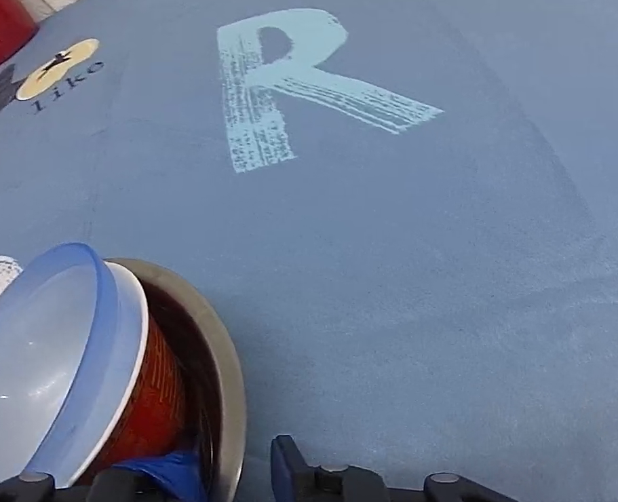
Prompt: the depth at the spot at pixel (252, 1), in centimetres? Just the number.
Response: 42

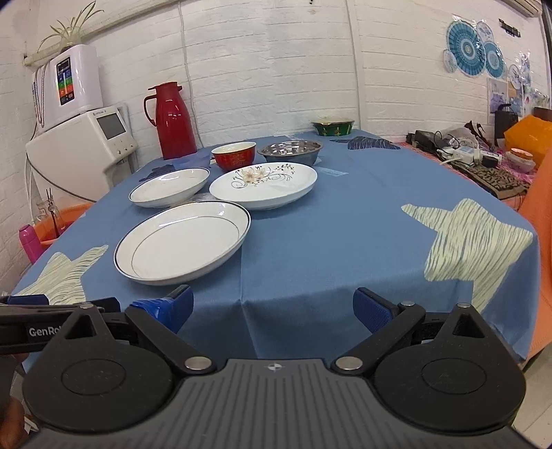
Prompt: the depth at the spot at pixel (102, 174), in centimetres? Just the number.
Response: 77

